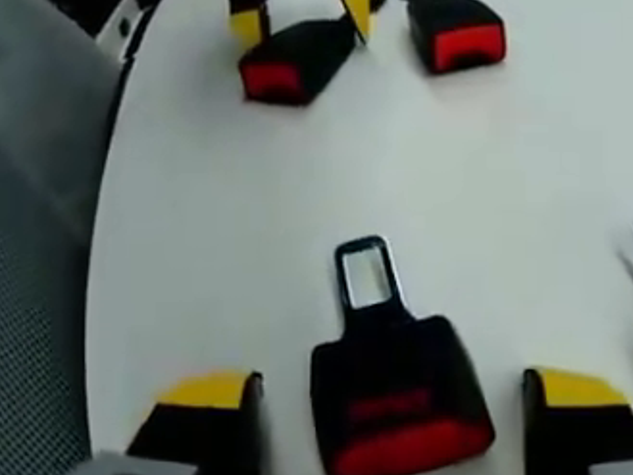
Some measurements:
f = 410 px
Please estimate how far the surface at <351, 58> lies from the surface at <385, 450>. Give it in cm. Format: JSON
=> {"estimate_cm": 23.4}
depth from camera for the surface at <385, 450>
Give it in cm. Format: JSON
=> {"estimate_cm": 9.9}
Kindly provide the distance between the surface at <308, 285> and the surface at <568, 58>. Give it in cm. Format: JSON
=> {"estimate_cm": 20.7}
